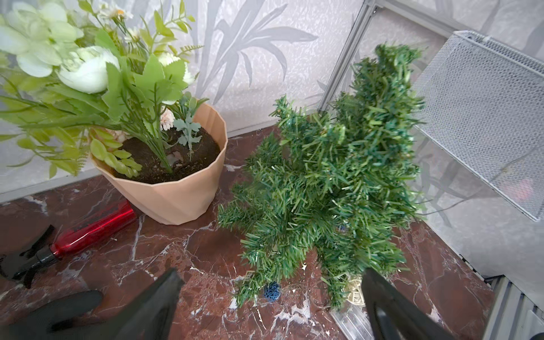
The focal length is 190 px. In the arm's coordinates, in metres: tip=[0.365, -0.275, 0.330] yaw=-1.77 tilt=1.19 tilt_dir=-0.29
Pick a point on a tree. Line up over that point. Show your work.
Tree: pixel (352, 187)
Where the gripper would land: (230, 325)
Offset right in the image ≈ 0.085 m
Offset up in the image ≈ 0.081 m
Image right, in the arm's axes = (cos(yaw), sin(yaw)) = (cos(-1.77), sin(-1.77)) = (-0.198, -0.980)
Image up, in the arm's axes = (-sin(yaw), cos(yaw)) = (0.980, -0.198)
Move = offset right * image right + offset up * image up = 0.085 * (-0.198, -0.980) + 0.081 * (0.980, -0.198) = (0.063, -0.099) m
New position = tip + move = (0.365, -0.275) + (0.063, -0.099) = (0.428, -0.374) m
Distance to move = sqrt(0.063^2 + (-0.099)^2) = 0.117 m
Already lined up (within 0.02 m)? 0.117 >= 0.02, so no
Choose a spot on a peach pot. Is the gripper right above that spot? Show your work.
Peach pot: pixel (172, 202)
Where the gripper would land: (230, 325)
Offset right in the image ≈ -0.116 m
Offset up in the image ≈ 0.136 m
Image right, in the arm's axes = (cos(yaw), sin(yaw)) = (cos(-1.77), sin(-1.77)) = (-0.198, -0.980)
Image up, in the arm's axes = (-sin(yaw), cos(yaw)) = (0.980, -0.198)
Move = offset right * image right + offset up * image up = -0.116 * (-0.198, -0.980) + 0.136 * (0.980, -0.198) = (0.156, 0.087) m
New position = tip + move = (0.365, -0.275) + (0.156, 0.087) = (0.521, -0.188) m
Distance to move = sqrt(0.156^2 + 0.087^2) = 0.179 m
Lined up (within 0.02 m)? 0.179 >= 0.02, so no
